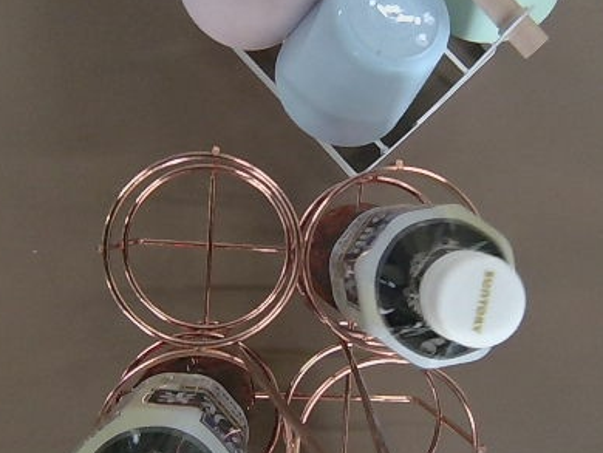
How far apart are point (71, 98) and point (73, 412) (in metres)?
0.191

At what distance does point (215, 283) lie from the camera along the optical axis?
1.476 feet

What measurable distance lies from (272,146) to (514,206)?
16.4 centimetres

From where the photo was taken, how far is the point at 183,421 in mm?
297

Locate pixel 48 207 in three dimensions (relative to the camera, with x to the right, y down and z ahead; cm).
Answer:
(-15.4, -1.1, 44.3)

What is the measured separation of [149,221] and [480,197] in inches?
8.40

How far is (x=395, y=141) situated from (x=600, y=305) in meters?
0.176

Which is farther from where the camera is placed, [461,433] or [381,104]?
[461,433]

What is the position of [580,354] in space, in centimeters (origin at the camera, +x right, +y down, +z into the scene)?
(18.4, 8.5, 46.8)

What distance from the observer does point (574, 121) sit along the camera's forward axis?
480mm

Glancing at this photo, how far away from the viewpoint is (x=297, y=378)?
17.65 inches

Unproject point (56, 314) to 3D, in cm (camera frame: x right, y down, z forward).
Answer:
(-14.8, 5.3, 43.9)

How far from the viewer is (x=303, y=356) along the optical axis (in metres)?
0.451

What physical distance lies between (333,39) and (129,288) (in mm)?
212

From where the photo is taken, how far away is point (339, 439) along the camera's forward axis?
17.74 inches

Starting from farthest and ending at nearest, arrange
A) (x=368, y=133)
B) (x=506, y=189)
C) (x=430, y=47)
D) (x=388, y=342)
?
(x=506, y=189) > (x=368, y=133) > (x=430, y=47) > (x=388, y=342)

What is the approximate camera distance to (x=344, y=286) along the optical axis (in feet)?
1.044

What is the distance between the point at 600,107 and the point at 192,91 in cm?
27.2

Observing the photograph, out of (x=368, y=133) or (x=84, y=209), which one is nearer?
(x=368, y=133)

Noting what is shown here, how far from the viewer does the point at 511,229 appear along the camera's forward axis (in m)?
0.470

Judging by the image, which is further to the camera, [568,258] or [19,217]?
[568,258]

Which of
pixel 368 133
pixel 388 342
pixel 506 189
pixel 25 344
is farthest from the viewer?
pixel 506 189

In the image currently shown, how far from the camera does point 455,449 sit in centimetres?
45.7
